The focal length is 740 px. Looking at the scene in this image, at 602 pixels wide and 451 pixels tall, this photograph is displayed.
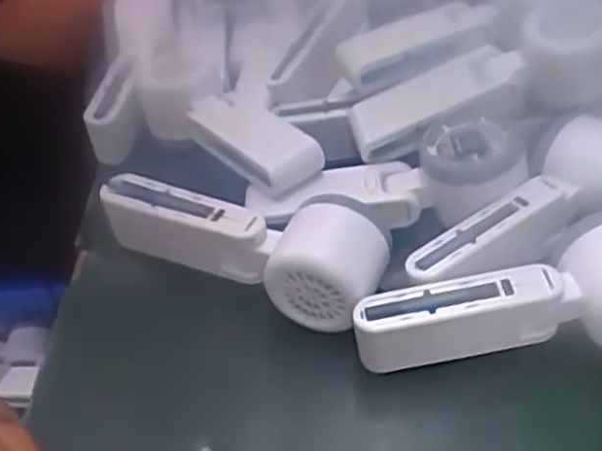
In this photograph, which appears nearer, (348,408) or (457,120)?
(348,408)

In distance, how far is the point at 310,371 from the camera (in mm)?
389

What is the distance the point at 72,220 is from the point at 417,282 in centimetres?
36.9

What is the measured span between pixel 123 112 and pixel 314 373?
0.226 metres

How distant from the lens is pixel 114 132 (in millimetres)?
507

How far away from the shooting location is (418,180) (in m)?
0.426

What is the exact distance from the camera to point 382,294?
14.43 inches

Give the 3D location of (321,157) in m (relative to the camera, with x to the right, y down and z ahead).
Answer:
(0.012, -0.039, 0.429)

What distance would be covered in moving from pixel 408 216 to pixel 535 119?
0.089 metres

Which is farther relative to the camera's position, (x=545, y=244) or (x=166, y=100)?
(x=166, y=100)

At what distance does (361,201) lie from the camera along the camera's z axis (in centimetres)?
40.4

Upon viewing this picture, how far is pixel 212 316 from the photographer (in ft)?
1.381

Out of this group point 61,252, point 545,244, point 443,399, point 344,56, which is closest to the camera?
point 443,399

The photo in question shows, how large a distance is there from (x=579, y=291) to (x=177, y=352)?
0.714 ft

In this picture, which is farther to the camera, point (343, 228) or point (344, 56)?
point (344, 56)

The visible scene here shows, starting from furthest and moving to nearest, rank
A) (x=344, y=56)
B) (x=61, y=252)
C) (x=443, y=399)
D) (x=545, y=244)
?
(x=61, y=252), (x=344, y=56), (x=545, y=244), (x=443, y=399)

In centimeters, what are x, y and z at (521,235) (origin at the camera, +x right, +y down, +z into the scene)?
(11.8, 0.5, 39.1)

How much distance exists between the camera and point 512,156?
0.400 metres

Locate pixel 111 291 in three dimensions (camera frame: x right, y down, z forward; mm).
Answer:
(-113, 39, 446)

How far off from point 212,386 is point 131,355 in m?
0.055

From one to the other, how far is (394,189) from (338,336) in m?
0.092

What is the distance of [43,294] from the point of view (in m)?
0.824

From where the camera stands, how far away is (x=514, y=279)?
361 mm
